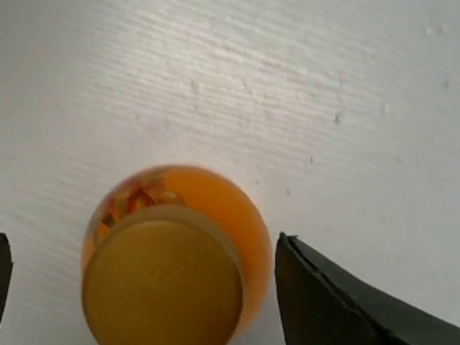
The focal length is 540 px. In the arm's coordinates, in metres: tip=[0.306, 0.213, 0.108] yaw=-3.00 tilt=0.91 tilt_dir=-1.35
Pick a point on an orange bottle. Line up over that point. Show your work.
Orange bottle: at (170, 263)
Spot straight below the gripper: (142, 248)
Gap right in the image ~ 0.010 m
Gap up in the image ~ -0.001 m
Image right, in the arm's axes = (cos(yaw), sin(yaw)) = (cos(-3.00), sin(-3.00)) = (-0.990, -0.141)
Image up, in the arm's axes = (-sin(yaw), cos(yaw)) = (0.141, -0.990)
Move = gap right * image right + gap up * image up = 0.010 * (-0.990, -0.141) + (-0.001) * (0.141, -0.990) = (-0.010, 0.000) m
Goal = tip + move = (0.306, 0.213) + (-0.010, 0.000) = (0.296, 0.213) m
Length of the move = sqrt((-0.010)**2 + 0.000**2) = 0.010 m
Already lined up (within 0.02 m)? 0.010 < 0.02, so yes
